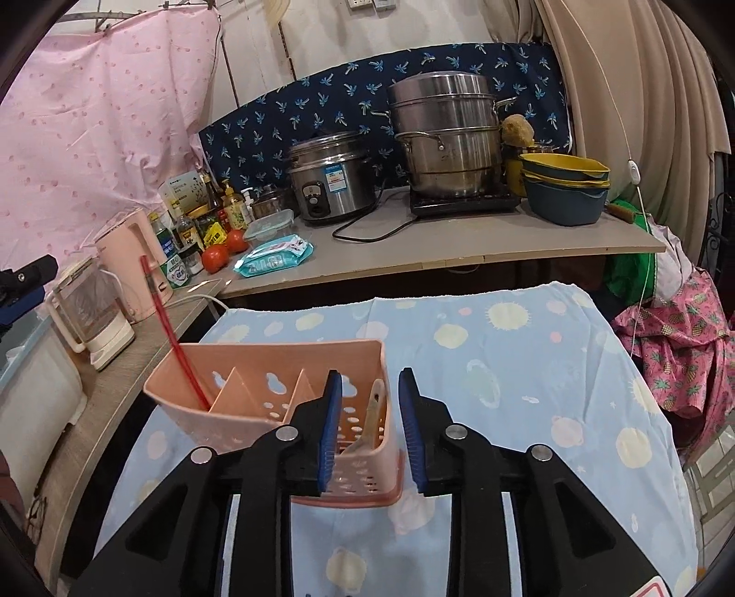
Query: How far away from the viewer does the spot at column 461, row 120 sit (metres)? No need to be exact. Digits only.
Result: 0.52
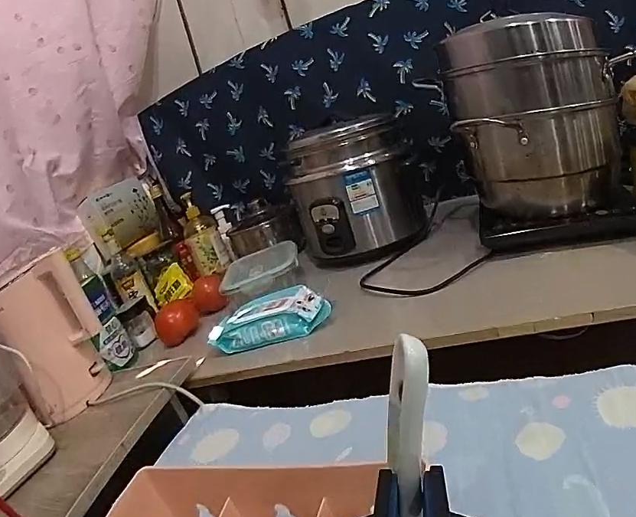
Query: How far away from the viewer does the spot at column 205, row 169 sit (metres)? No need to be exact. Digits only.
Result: 1.28
